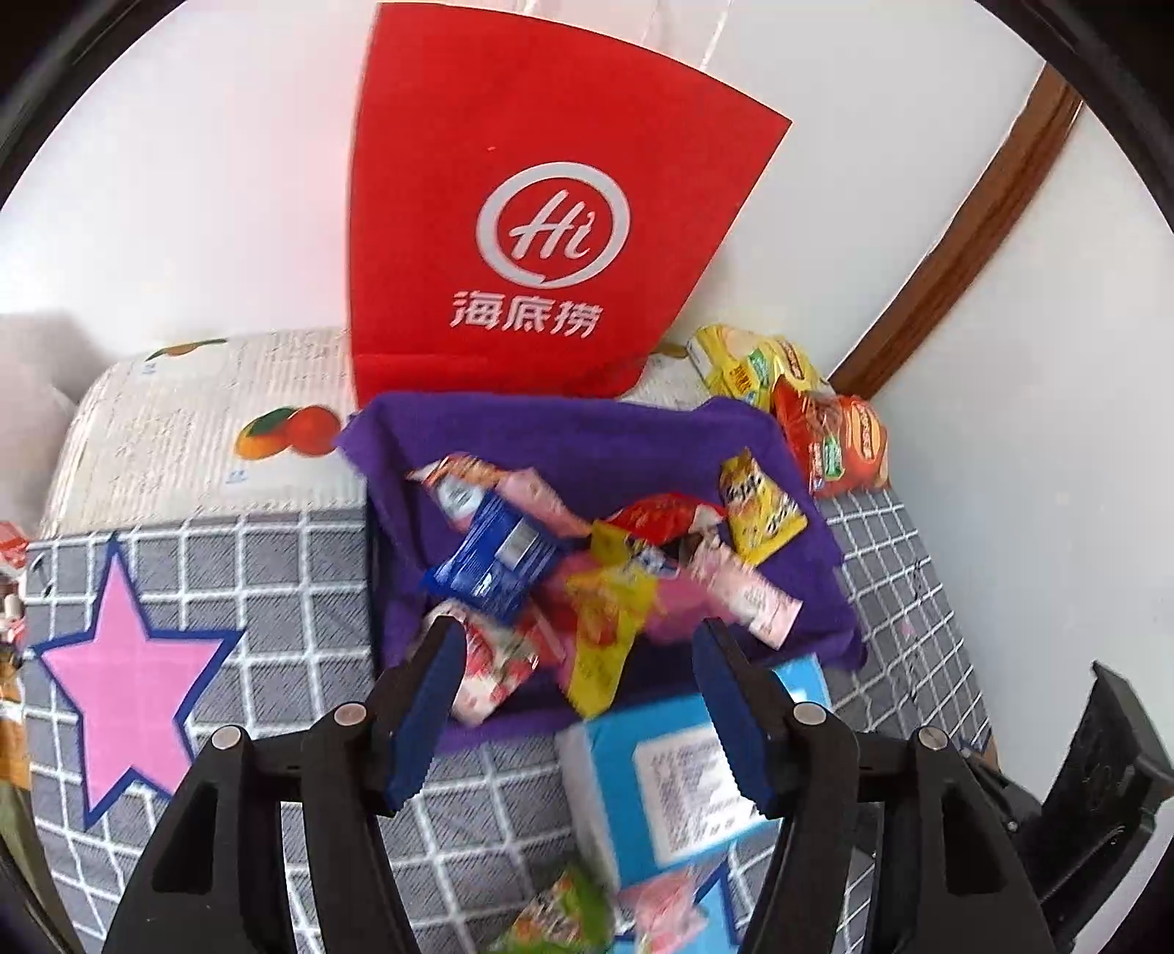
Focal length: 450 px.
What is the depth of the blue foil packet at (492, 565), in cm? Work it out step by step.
Real size ≈ 5.5 cm
Endpoints: (465, 603), (528, 517)
Size in the image = √((528 - 465)² + (603 - 517)²) = 107 px
Distance from the camera = focal length × real size / size in the image = 450 × 5.5 / 107 = 23.1 cm
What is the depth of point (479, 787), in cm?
20.0
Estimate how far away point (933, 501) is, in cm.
53.5
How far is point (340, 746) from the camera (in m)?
0.062
